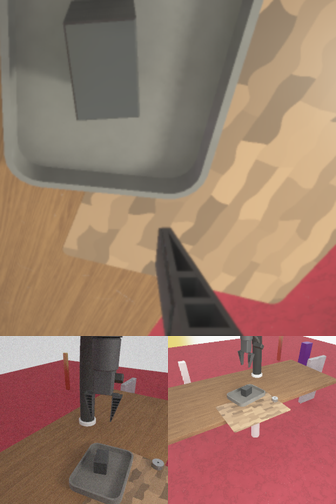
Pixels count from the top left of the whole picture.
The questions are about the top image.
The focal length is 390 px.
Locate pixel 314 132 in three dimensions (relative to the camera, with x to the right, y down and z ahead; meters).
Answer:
(0.122, -0.032, 0.357)

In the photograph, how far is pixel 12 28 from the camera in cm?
25.6

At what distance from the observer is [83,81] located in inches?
9.51

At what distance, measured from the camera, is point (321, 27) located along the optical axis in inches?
11.77

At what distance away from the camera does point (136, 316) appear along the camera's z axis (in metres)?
0.505

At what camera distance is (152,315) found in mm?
506

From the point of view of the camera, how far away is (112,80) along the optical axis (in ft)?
0.799

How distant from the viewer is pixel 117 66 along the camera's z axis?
0.238 metres

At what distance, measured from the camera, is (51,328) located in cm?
50.7

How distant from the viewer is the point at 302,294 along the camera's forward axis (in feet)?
5.770

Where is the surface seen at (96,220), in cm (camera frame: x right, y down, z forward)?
(-7.4, 5.3, 39.7)
